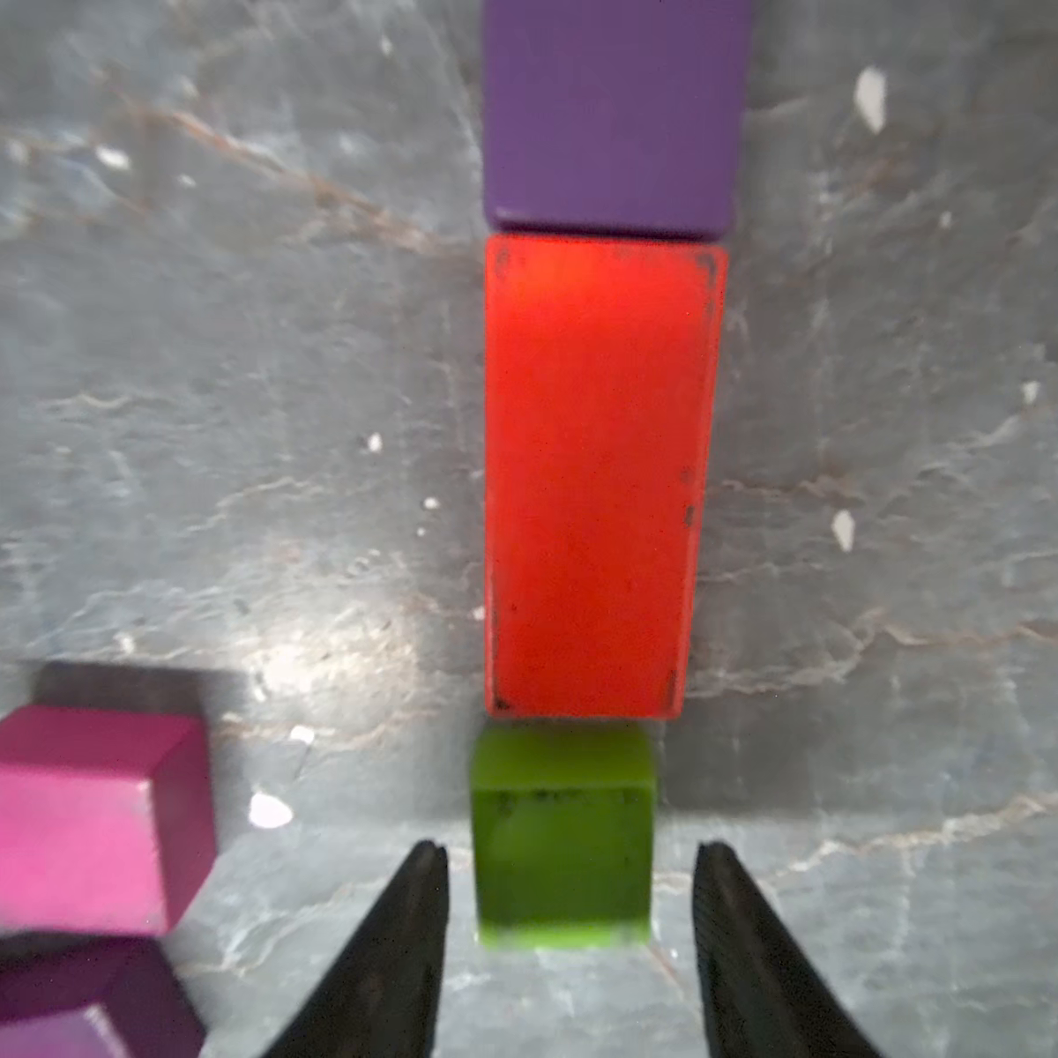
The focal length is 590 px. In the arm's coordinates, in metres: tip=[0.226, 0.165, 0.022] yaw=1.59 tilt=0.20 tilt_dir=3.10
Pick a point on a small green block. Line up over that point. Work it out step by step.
Small green block: pixel (562, 832)
Where the gripper would land: (583, 868)
Gap right in the picture ≈ -0.003 m
Gap up in the picture ≈ 0.007 m
Picture right, in the arm's axes = (cos(yaw), sin(yaw)) = (cos(1.59), sin(1.59)) = (-0.019, 1.000)
Picture up, in the arm's axes = (-sin(yaw), cos(yaw)) = (-1.000, -0.019)
Move = gap right × picture right + gap up × picture up = -0.003 × (-0.019, 1.000) + 0.007 × (-1.000, -0.019) = (-0.007, -0.003) m
Target = tip + move = (0.226, 0.165) + (-0.007, -0.003) = (0.219, 0.162) m
Distance to move = √((-0.007)² + (-0.003)²) = 0.008 m
Already lined up (within 0.02 m)? 0.008 < 0.02, so yes
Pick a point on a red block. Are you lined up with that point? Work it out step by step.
Red block: pixel (599, 476)
Where the gripper would land: (583, 868)
Gap right in the picture ≈ 0.001 m
Gap up in the picture ≈ 0.060 m
Picture right, in the arm's axes = (cos(yaw), sin(yaw)) = (cos(1.59), sin(1.59)) = (-0.019, 1.000)
Picture up, in the arm's axes = (-sin(yaw), cos(yaw)) = (-1.000, -0.019)
Move = gap right × picture right + gap up × picture up = 0.001 × (-0.019, 1.000) + 0.060 × (-1.000, -0.019) = (-0.060, 0.000) m
Target = tip + move = (0.226, 0.165) + (-0.060, 0.000) = (0.166, 0.165) m
Distance to move = √((-0.060)² + 0.000²) = 0.060 m
Lined up (within 0.02 m)? 0.060 ≥ 0.02, so no
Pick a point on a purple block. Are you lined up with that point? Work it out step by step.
Purple block: pixel (611, 119)
Where the gripper would land: (583, 868)
Gap right in the picture ≈ 0.003 m
Gap up in the picture ≈ 0.098 m
Picture right, in the arm's axes = (cos(yaw), sin(yaw)) = (cos(1.59), sin(1.59)) = (-0.019, 1.000)
Picture up, in the arm's axes = (-sin(yaw), cos(yaw)) = (-1.000, -0.019)
Move = gap right × picture right + gap up × picture up = 0.003 × (-0.019, 1.000) + 0.098 × (-1.000, -0.019) = (-0.098, 0.001) m
Target = tip + move = (0.226, 0.165) + (-0.098, 0.001) = (0.128, 0.166) m
Distance to move = √((-0.098)² + 0.001²) = 0.098 m
Lined up (within 0.02 m)? 0.098 ≥ 0.02, so no
